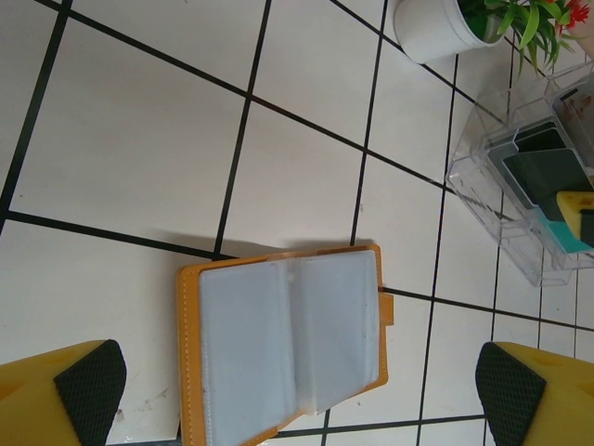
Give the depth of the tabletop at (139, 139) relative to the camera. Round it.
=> around 19 cm
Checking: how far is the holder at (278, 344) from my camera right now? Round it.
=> around 22 cm
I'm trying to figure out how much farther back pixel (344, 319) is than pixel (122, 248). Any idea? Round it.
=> around 5 cm
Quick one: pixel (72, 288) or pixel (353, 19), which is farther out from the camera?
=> pixel (353, 19)
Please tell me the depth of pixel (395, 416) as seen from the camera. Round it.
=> around 28 cm
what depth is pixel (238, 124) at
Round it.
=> around 22 cm
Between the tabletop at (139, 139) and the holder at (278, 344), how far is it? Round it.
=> around 14 cm
